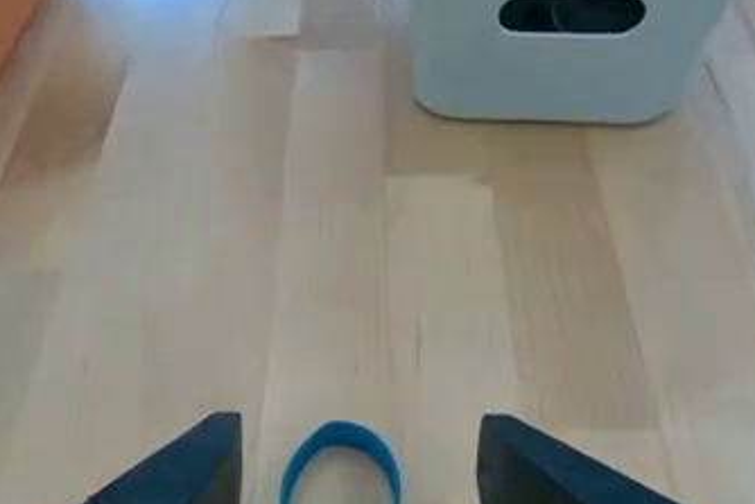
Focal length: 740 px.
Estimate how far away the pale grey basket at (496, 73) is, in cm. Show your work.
Physical size ≈ 12.4 cm
Opposite edges: (410, 19), (717, 19)
Size in the image = 717 - 410 = 307 px
Distance from the camera = focal length * physical size / size in the image = 740 * 12.4 / 307 = 29.9 cm
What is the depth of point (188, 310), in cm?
30.0
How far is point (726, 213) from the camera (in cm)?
30.9
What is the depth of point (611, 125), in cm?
34.6
